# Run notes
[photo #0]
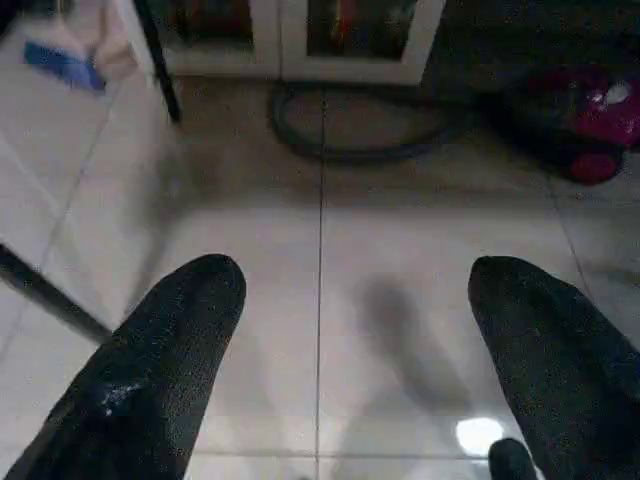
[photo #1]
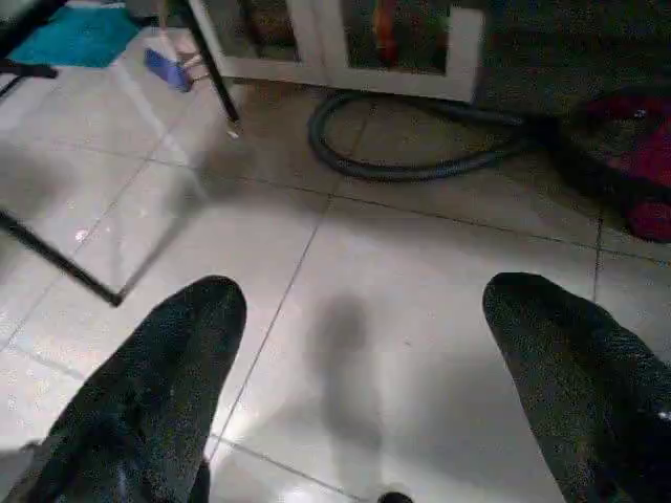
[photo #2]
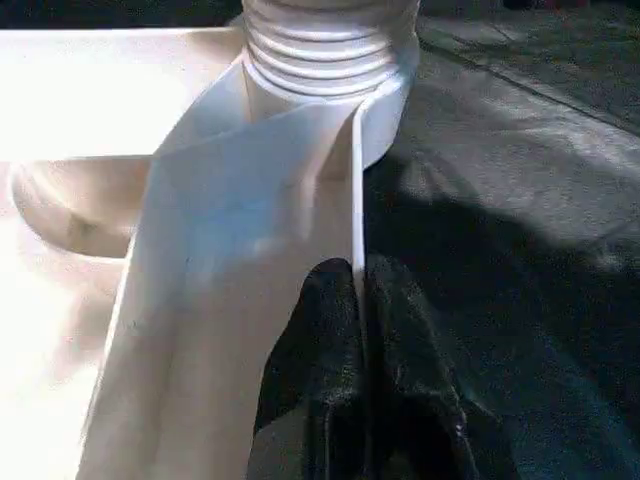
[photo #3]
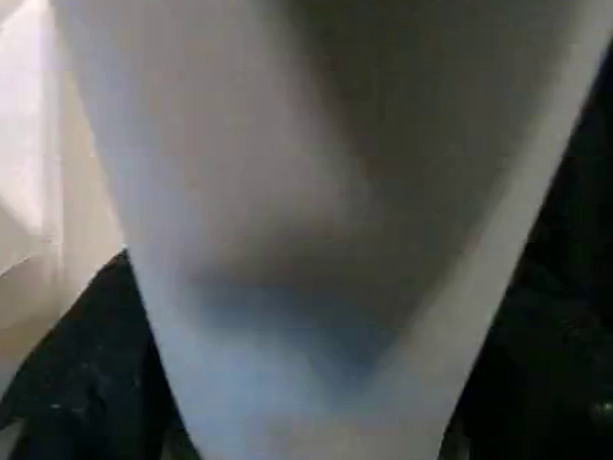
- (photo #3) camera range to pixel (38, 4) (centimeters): 28.9
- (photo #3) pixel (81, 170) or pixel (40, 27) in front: pixel (81, 170)
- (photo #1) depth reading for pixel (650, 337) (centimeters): 69.8
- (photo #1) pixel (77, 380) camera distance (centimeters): 81.3
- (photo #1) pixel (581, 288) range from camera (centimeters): 76.3
